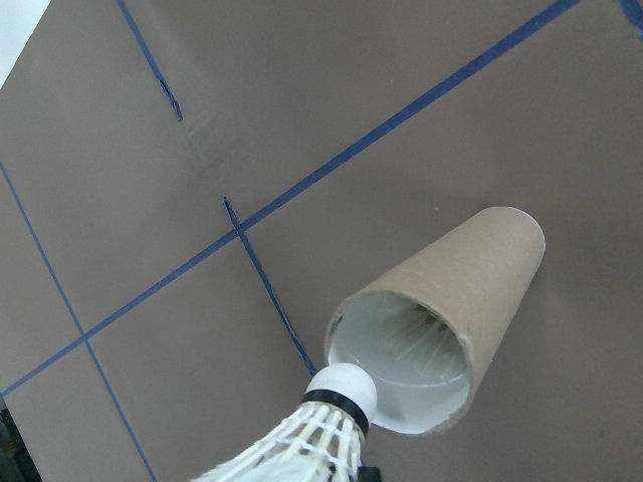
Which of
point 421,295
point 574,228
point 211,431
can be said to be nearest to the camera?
point 421,295

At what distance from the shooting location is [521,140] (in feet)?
1.171

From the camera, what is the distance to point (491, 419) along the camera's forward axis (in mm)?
420

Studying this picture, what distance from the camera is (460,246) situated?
0.824 ft

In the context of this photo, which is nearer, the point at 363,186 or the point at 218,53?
the point at 363,186

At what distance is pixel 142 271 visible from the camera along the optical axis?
0.638m

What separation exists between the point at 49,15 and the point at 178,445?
617 millimetres

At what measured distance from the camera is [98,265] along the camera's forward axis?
689 millimetres

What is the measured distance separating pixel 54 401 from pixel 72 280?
285 millimetres

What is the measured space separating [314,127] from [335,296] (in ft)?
0.554

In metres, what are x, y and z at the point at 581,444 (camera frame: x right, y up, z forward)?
(0.211, -0.158, 0.383)

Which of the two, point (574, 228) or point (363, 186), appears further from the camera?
point (363, 186)

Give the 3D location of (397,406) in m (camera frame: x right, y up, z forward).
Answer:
(0.036, -0.073, 0.222)

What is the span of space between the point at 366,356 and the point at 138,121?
1.548 feet

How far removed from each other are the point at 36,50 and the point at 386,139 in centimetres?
54.1

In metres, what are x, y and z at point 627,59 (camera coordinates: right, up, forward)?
(0.203, 0.126, 0.312)

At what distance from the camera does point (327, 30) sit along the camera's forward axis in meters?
0.420

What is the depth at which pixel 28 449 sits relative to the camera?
984mm

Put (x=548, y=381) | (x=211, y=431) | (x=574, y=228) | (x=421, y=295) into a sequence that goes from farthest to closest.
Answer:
(x=211, y=431)
(x=548, y=381)
(x=574, y=228)
(x=421, y=295)

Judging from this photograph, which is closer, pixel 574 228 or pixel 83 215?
pixel 574 228

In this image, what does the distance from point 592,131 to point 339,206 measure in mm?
217

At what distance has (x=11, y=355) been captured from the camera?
922mm

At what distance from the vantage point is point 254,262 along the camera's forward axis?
0.528 meters
